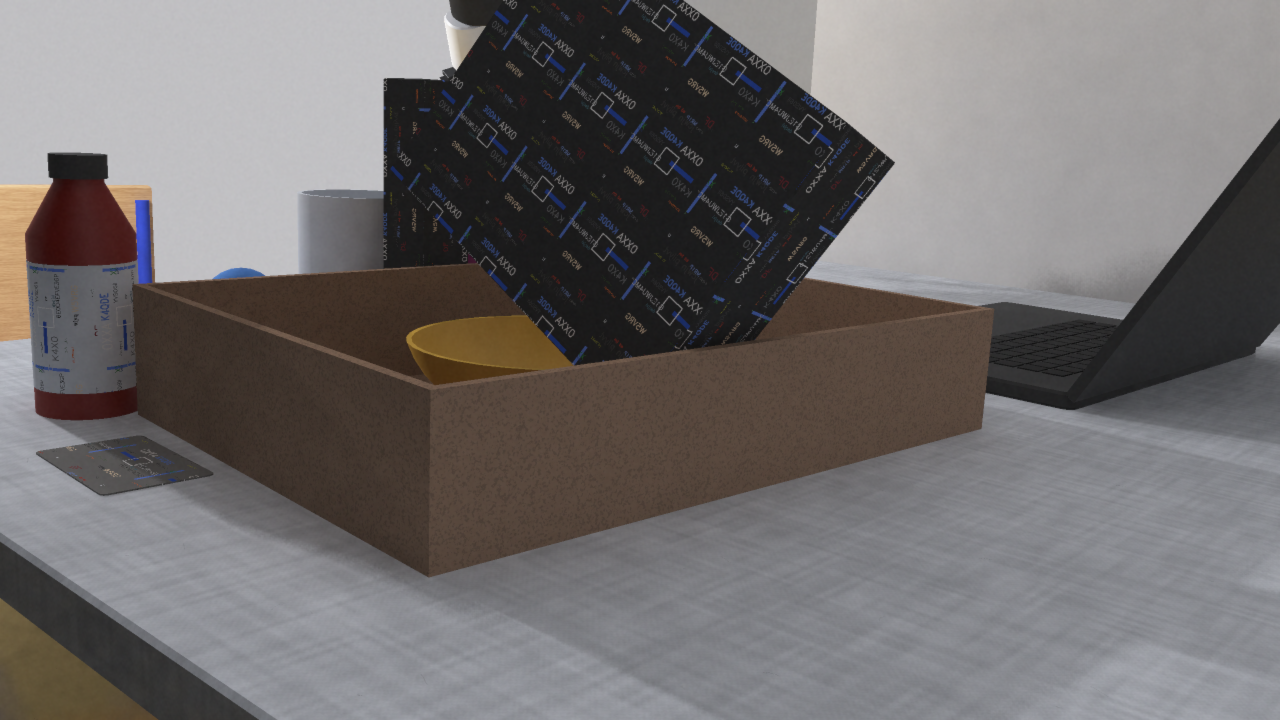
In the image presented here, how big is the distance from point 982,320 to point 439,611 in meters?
0.41

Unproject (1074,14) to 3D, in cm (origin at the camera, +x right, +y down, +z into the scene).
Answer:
(48.5, -38.6, 131.9)

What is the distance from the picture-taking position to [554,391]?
48.7 centimetres

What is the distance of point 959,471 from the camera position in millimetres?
636

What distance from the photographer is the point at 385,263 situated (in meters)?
0.83

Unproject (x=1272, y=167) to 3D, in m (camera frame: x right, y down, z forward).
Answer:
(0.376, -0.114, 0.703)

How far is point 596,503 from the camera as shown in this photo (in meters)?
0.52

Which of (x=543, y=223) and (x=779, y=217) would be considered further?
(x=543, y=223)

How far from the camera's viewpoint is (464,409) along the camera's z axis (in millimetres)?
457

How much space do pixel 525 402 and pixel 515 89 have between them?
8.49 inches

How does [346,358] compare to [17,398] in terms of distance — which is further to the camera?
[17,398]

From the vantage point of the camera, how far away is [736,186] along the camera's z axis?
0.54m

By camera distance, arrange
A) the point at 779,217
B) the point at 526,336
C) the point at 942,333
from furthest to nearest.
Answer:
the point at 526,336
the point at 942,333
the point at 779,217

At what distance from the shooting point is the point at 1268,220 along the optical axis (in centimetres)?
77.6

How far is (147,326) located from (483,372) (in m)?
0.19

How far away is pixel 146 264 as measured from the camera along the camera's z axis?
8.276ft

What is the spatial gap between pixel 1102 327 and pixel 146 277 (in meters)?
2.08

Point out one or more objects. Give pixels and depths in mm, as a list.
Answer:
- bottle [81,294]: 643 mm
- laptop [1171,319]: 793 mm
